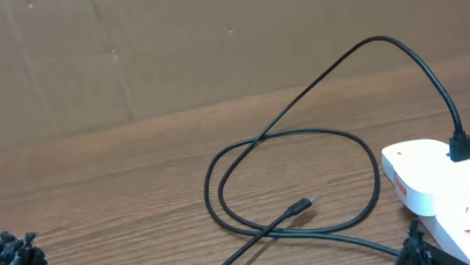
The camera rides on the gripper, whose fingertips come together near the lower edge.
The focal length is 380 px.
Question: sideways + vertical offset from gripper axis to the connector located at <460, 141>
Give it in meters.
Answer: Right by 0.183 m; down by 0.062 m

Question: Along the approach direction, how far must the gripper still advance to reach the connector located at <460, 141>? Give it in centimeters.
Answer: 17.8 cm

